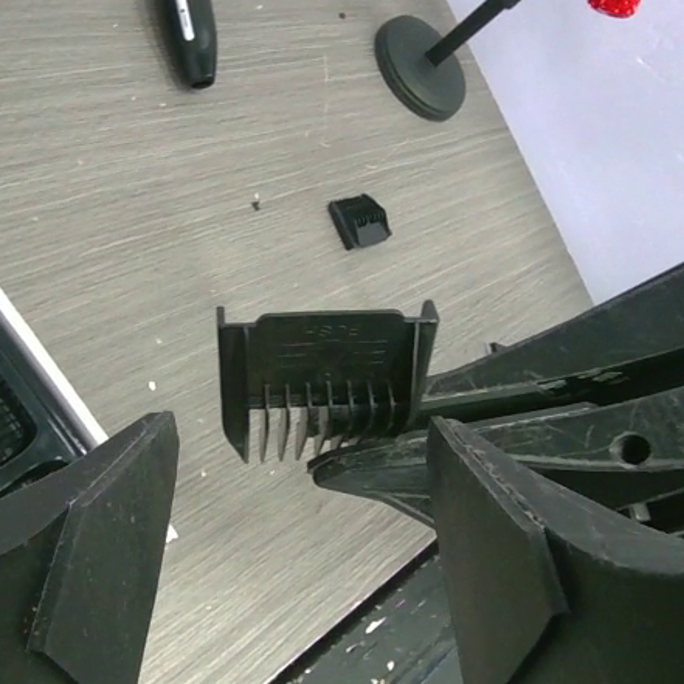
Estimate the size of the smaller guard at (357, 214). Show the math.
True size ≈ 4.3 cm
Edges: (352, 198), (368, 245)
Size in the image = √((368 − 352)² + (245 − 198)²) = 50 px
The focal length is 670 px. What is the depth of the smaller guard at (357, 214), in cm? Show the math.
Depth = focal length × true size ÷ size in the image = 670 × 4.3 ÷ 50 = 57.6 cm
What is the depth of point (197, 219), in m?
0.465
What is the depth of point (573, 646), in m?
0.068
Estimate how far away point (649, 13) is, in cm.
65.0
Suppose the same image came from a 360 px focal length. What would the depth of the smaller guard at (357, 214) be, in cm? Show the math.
Depth = focal length × true size ÷ size in the image = 360 × 4.3 ÷ 50 = 31.0 cm
